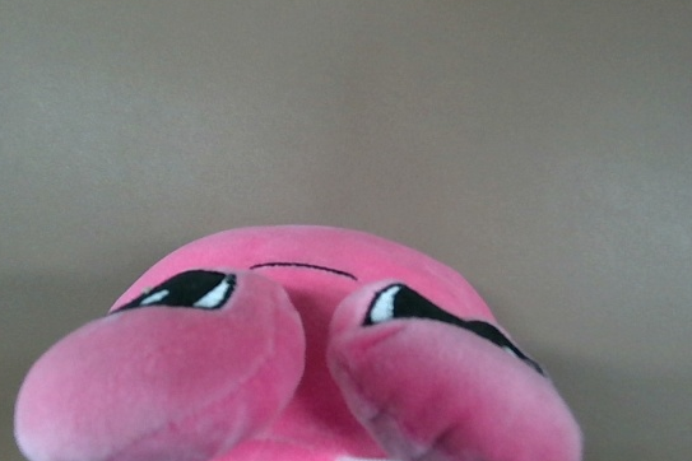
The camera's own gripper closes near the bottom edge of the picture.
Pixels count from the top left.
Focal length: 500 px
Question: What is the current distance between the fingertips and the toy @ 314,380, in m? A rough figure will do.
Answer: 0.04

